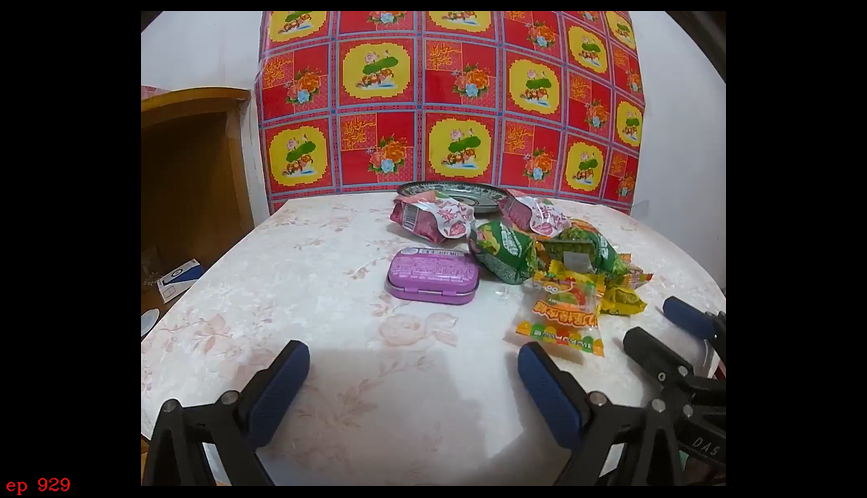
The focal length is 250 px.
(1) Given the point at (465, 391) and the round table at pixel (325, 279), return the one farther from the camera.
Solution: The round table at pixel (325, 279), I'd say.
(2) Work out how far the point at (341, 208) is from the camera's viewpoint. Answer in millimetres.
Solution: Maybe 331 millimetres.
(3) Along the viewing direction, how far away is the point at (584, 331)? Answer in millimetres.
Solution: Approximately 106 millimetres.
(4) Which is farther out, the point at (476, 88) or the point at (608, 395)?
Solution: The point at (476, 88) is further.
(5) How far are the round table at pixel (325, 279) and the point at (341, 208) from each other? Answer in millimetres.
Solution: ~188 millimetres
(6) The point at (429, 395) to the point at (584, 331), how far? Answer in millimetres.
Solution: It's about 83 millimetres.
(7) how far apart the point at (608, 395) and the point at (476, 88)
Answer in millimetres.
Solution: I'd say 461 millimetres.
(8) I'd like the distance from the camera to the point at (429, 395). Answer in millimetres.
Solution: I'd estimate 92 millimetres.
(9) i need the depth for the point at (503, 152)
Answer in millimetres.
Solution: It's 439 millimetres away.
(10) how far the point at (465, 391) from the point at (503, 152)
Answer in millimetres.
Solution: Somewhere around 437 millimetres.
